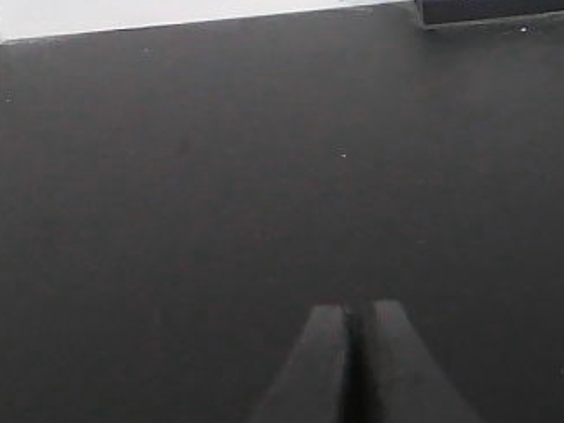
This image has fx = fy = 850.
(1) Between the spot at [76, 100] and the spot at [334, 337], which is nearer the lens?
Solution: spot at [334, 337]
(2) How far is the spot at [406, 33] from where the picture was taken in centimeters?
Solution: 74.9
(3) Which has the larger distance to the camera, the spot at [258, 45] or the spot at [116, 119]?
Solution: spot at [258, 45]
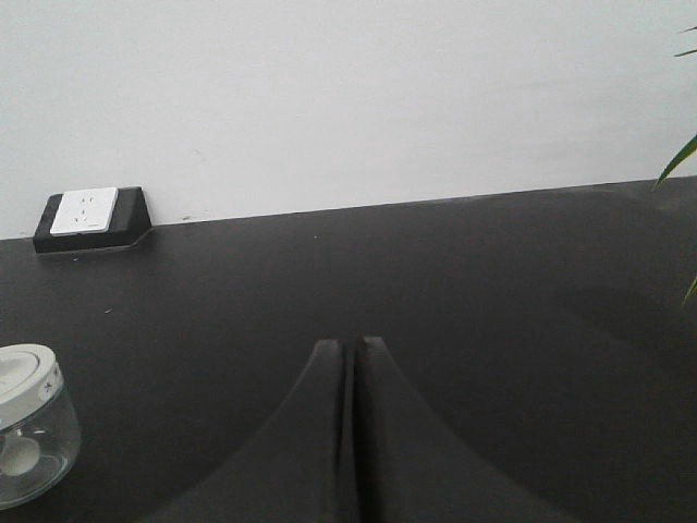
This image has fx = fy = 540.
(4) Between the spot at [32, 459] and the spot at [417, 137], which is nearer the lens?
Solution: spot at [32, 459]
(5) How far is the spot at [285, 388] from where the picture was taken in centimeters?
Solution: 44.4
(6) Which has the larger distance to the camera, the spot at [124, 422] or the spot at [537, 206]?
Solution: spot at [537, 206]
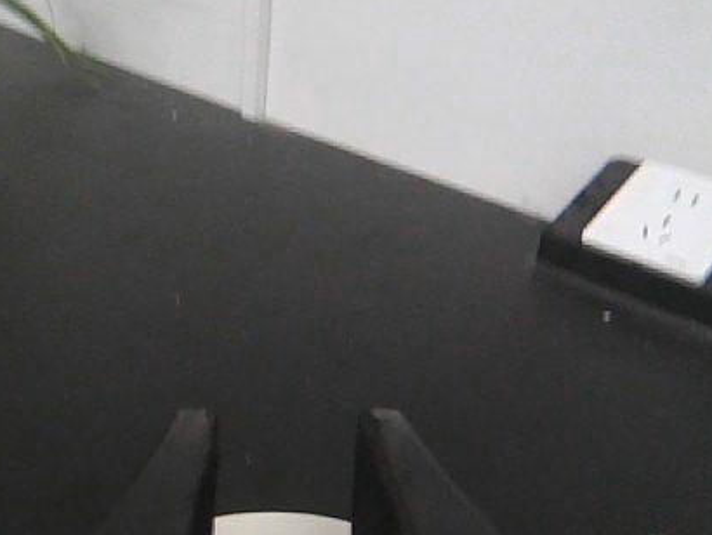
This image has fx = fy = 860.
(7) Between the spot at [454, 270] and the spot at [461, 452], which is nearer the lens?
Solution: spot at [461, 452]
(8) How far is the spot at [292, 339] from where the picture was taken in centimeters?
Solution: 51.2
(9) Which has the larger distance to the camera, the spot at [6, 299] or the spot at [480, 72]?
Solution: spot at [480, 72]
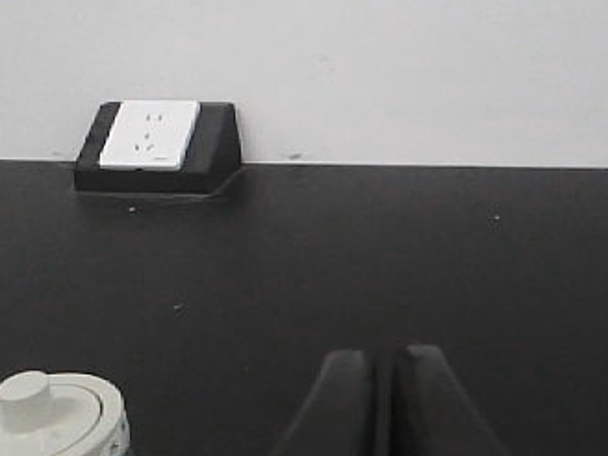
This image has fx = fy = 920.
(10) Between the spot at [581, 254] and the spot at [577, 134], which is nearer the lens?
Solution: spot at [581, 254]
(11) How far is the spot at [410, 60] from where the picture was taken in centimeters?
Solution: 89.0
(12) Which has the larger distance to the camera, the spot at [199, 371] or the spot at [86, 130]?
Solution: spot at [86, 130]
